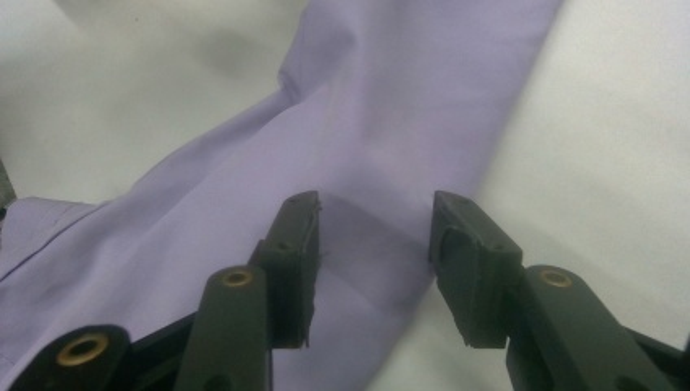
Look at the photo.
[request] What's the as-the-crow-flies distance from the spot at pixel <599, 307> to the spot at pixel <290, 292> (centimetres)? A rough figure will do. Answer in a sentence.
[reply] The spot at pixel <599, 307> and the spot at pixel <290, 292> are 6 centimeters apart.
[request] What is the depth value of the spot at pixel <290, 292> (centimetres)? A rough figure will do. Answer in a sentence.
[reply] The spot at pixel <290, 292> lies at roughly 7 centimeters from the camera.
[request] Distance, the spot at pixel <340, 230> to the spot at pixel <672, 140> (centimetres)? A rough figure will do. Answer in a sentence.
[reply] The straight-line distance between the spot at pixel <340, 230> and the spot at pixel <672, 140> is 13 centimeters.
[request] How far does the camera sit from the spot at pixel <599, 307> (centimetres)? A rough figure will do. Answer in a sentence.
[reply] The camera is separated from the spot at pixel <599, 307> by 6 centimeters.
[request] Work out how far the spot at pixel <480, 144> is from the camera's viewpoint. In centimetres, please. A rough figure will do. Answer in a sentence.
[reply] The depth at the spot at pixel <480, 144> is 14 centimeters.
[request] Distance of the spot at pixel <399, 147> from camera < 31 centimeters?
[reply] yes
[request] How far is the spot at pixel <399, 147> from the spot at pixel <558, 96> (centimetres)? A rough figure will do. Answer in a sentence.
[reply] The Euclidean distance from the spot at pixel <399, 147> to the spot at pixel <558, 96> measures 7 centimeters.
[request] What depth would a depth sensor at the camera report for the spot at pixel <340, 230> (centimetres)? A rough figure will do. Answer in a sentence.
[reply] From the viewpoint of this photo, the spot at pixel <340, 230> is 13 centimeters away.
